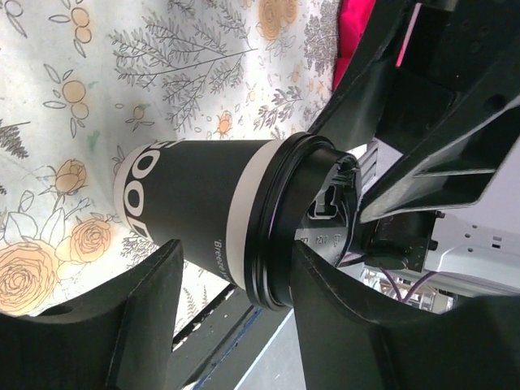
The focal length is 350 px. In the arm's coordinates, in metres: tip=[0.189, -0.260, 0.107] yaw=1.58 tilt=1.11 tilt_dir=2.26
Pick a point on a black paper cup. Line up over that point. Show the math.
Black paper cup: at (236, 197)
Going straight down, the gripper lands at: (236, 242)
Gap right in the image: about 0.005 m
Gap up in the image: about 0.019 m
Image right, in the arm's axes = (cos(yaw), sin(yaw)) = (cos(1.58), sin(1.58)) = (-0.009, 1.000)
Image up, in the arm's axes = (-sin(yaw), cos(yaw)) = (-1.000, -0.009)
Move = gap right * image right + gap up * image up = 0.005 * (-0.009, 1.000) + 0.019 * (-1.000, -0.009) = (-0.019, 0.005) m
Target = tip + move = (0.189, -0.260) + (-0.019, 0.005) = (0.170, -0.255) m
Distance to move = sqrt((-0.019)^2 + 0.005^2) = 0.01965 m
Already lined up (within 0.02 m)? 0.01965 < 0.02, so yes
